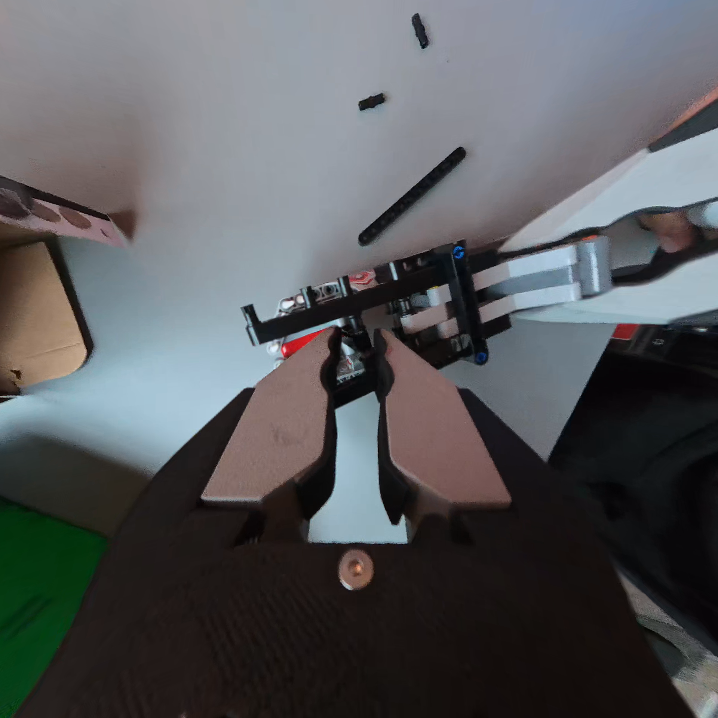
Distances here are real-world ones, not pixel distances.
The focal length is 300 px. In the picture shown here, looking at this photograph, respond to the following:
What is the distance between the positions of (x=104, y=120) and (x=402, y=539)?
1.132 ft

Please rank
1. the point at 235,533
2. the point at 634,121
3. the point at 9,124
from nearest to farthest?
1. the point at 235,533
2. the point at 9,124
3. the point at 634,121

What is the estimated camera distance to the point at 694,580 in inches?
9.41

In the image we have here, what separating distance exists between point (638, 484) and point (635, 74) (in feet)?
0.988

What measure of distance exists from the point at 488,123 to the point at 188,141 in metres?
0.191

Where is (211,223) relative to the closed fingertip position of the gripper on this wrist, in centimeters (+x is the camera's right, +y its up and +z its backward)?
(-9.5, 7.2, -4.2)

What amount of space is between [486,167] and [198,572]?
0.248 metres

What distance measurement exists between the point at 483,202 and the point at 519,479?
0.195 m

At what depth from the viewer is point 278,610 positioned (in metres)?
0.045

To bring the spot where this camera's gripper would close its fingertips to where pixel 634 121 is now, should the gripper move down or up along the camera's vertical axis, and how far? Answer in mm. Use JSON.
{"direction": "up", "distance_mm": 144}

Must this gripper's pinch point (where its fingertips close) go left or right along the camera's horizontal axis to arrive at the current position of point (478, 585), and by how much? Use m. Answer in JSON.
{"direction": "right", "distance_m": 0.019}

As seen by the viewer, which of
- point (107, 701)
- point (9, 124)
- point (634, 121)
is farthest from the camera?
point (634, 121)

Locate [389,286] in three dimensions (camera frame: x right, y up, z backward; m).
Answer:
(0.014, 0.033, -0.138)

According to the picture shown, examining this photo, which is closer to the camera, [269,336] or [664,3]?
[269,336]

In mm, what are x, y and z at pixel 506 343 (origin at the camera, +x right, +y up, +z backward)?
(108, 11, -219)

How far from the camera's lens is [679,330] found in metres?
0.253

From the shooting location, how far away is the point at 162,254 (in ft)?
0.639

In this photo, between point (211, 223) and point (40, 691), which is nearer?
point (40, 691)

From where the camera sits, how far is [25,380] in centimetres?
19.8

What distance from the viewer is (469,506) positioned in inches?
2.48

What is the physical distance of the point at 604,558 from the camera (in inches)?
2.16

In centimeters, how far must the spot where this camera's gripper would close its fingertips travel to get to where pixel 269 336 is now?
4.7

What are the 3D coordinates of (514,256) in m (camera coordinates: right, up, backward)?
(0.079, 0.052, -0.153)

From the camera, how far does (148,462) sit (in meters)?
0.214

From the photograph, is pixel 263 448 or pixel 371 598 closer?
pixel 371 598

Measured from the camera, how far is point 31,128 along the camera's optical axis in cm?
17.9

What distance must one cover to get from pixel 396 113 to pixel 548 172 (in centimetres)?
10.9
